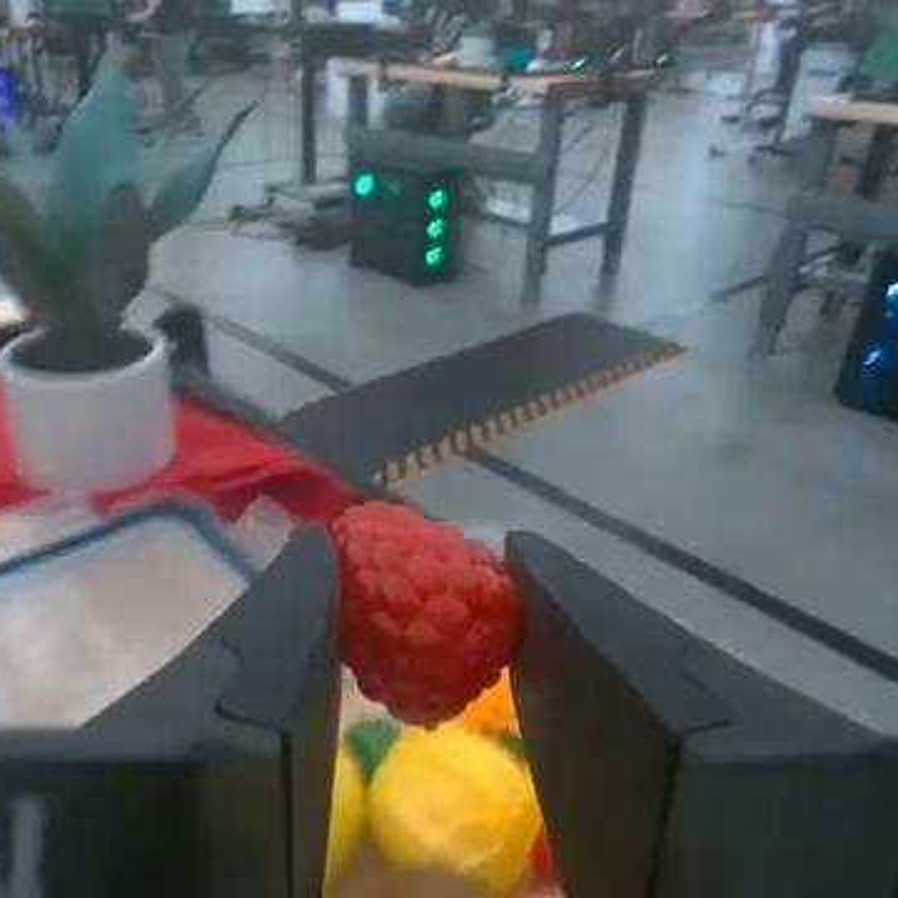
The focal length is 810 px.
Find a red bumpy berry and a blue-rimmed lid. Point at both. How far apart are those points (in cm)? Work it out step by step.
Red bumpy berry: pixel (430, 602), depth ~ 9.1 cm
Blue-rimmed lid: pixel (21, 644), depth ~ 36.5 cm
Offset in the image plane ~ 17.1 cm
Depth offset = 36.5 - 9.1 = 27.4 cm
Straight-line distance = sqrt(offset in the image plane**2 + depth offset**2) = sqrt(17.1**2 + 27.4**2) = 32.3 cm
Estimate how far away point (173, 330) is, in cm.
63.9
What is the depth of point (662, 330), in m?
3.08
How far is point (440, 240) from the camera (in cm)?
346.4
